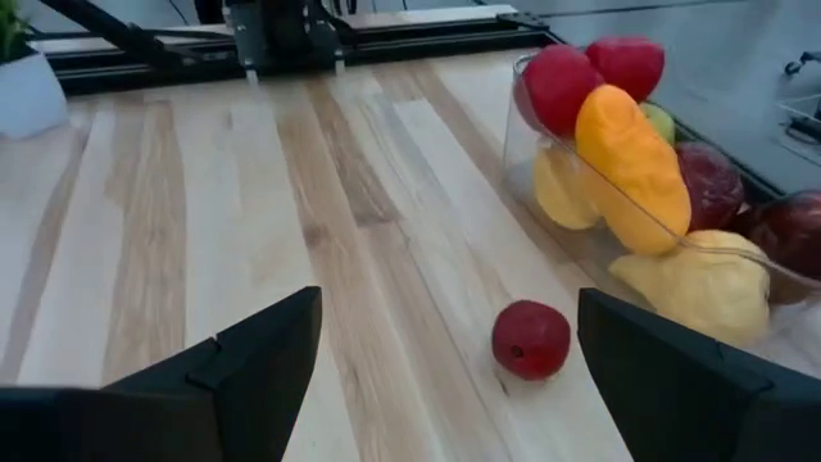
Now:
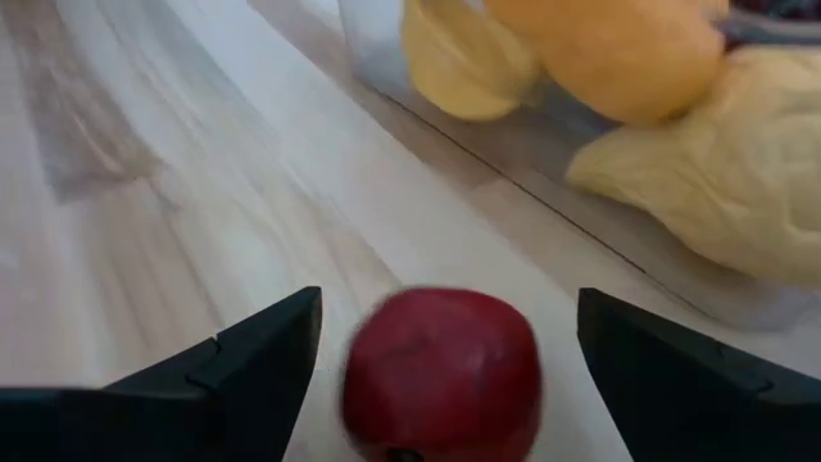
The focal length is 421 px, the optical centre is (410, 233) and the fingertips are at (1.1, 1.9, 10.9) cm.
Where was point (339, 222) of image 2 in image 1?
[487, 265]
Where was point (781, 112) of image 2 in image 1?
[699, 267]
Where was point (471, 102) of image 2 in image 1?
[566, 217]
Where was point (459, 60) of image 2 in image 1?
[563, 196]
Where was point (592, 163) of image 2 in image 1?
[621, 267]
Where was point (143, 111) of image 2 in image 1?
[390, 183]
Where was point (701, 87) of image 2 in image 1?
[672, 247]
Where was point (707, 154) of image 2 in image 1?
[668, 276]
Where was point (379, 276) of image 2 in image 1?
[504, 297]
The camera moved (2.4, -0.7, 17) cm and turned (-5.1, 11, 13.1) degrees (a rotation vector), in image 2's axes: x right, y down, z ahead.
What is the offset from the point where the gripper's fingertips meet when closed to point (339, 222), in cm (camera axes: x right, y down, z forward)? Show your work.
Match in image 1: (487, 265)
Lens distortion: small
Without the rotation = (487, 265) rotated by (5.1, -11, -13.1) degrees = (407, 219)
Parallax in x = 407 - 339 = 68 px
Pixels from centre = 407 - 410 = -3 px
Depth = (focal length · move right - pixels from centre · move ahead) / parallax = (421 · 2.4 - (-3) · 17) / 68 = (1010.4 - (-51)) / 68 = 1061.4 / 68 = 15.6 cm
Right of the camera = (x - centre x) · depth / focal length = (339 - 410) · 15.6 / 421 = -2.6 cm
Down from the camera = (y - centre y) · depth / focal length = (222 - 233) · 15.6 / 421 = -0.4 cm
From the fingertips = (right, down, depth) - fingertips = (-2.6, -0.4, 15.6) - (1.1, 1.9, 10.9) = (-3.7, -2.3, 4.7) cm
Between the fingers? no
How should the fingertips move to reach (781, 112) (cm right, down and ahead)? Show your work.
Match in image 1: (699, 267)
Lens distortion: small
Without the rotation = (699, 267) rotated by (5.1, -11, -13.1) degrees = (590, 177)
Parallax in x = 590 - 781 = -191 px
Pixels from centre = 590 - 410 = 180 px
Depth = (focal length · move right - pixels from centre · move ahead) / parallax = (421 · 2.4 - 180 · 17) / (-191) = (1010.4 - 3060) / (-191) = -2049.6 / (-191) = 10.7 cm
Right of the camera ≈ 9.6 cm
Down from the camera ≈ -3.1 cm
From the fingertips = (right, down, depth) - fingertips = (9.6, -3.1, 10.7) - (1.1, 1.9, 10.9) = (8.5, -5.0, -0.2) cm
Between the fingers? no
